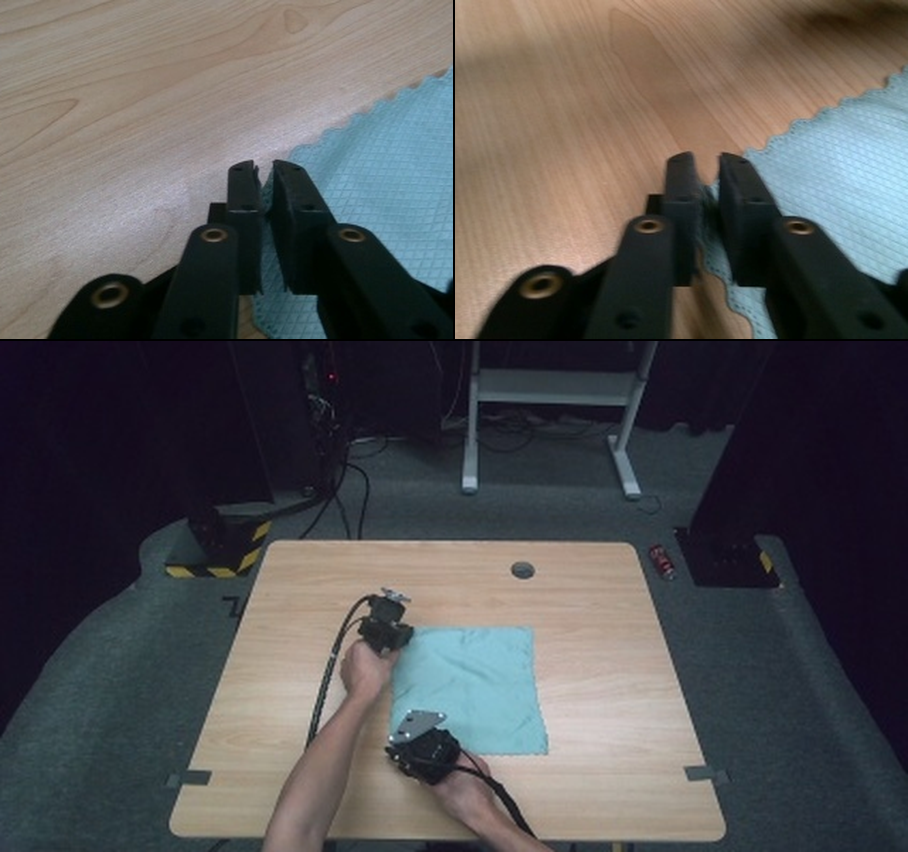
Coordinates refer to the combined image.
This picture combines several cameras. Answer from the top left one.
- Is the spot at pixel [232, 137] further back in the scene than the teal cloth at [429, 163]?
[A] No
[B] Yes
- [B]
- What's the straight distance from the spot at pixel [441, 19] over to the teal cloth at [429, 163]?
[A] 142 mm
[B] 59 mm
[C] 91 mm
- [C]
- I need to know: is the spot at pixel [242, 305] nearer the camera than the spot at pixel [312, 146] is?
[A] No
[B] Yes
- [B]
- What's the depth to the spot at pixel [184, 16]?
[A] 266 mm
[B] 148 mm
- [B]
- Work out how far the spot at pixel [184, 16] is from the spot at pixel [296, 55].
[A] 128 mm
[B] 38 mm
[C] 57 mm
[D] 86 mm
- [C]
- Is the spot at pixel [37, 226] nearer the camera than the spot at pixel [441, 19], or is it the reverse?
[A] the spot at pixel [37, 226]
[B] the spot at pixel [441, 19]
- [A]
